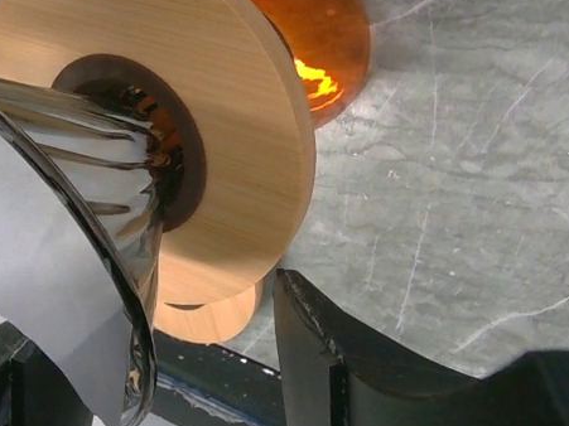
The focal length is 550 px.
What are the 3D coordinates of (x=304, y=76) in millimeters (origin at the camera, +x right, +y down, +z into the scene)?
(9, -68, 275)

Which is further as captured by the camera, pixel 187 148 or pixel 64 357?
pixel 187 148

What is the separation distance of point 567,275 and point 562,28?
0.121 meters

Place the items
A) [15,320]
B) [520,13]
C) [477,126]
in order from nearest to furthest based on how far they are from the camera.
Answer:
1. [15,320]
2. [520,13]
3. [477,126]

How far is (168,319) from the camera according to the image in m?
0.379

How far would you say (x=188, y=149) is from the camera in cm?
15.9

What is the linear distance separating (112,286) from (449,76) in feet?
0.693

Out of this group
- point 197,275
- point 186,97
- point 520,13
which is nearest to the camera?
point 186,97

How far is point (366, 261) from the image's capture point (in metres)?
0.329

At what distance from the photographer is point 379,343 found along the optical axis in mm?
94

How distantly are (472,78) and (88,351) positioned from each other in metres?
0.221

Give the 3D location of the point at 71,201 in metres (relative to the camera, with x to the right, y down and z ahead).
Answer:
(-0.038, -0.002, 0.092)

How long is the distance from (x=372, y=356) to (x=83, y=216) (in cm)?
5.4

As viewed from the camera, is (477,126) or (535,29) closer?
(535,29)

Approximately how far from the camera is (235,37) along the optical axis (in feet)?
0.452

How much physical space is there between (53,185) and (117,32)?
7.5 centimetres

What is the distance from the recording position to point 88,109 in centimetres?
13.1

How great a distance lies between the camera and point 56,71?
16.3cm

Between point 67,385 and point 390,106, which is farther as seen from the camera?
point 390,106

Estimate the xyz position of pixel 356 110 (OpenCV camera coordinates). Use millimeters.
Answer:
(35, -53, 286)

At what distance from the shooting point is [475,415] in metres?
0.044

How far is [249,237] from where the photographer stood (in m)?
0.166

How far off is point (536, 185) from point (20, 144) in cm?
24.6
